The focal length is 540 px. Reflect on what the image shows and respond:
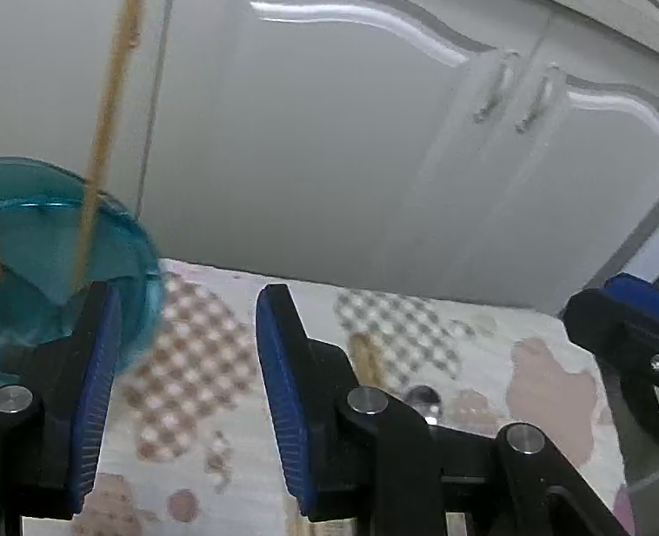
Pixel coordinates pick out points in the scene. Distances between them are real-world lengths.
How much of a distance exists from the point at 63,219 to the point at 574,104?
0.671 m

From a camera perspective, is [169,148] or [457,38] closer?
[457,38]

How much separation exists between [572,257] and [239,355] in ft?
2.620

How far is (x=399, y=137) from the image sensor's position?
0.685 metres

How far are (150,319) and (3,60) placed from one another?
19.03 inches

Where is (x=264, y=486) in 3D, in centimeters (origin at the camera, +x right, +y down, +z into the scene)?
(-3.4, 14.1, 32.4)

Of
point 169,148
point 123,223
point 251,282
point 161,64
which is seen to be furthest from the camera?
point 169,148

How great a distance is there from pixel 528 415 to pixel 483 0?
0.430 meters

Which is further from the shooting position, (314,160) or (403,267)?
(403,267)

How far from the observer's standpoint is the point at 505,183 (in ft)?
2.555

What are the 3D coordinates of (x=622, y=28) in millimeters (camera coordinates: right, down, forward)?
(393, -269, 560)

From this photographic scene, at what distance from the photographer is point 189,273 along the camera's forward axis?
15.75 inches

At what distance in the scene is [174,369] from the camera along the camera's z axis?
1.151ft

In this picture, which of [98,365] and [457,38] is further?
[457,38]

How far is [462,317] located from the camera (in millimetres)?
472

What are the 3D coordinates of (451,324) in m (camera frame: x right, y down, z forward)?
(0.108, 0.051, 0.463)

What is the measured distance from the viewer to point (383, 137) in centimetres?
68.4

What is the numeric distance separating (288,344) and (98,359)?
36 millimetres

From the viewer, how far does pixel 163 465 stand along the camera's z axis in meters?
0.308

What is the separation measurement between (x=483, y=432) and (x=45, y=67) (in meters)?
0.598

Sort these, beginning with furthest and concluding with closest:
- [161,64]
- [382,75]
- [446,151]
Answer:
[446,151], [382,75], [161,64]

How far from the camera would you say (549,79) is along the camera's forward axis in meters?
0.635

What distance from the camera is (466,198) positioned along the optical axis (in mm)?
797
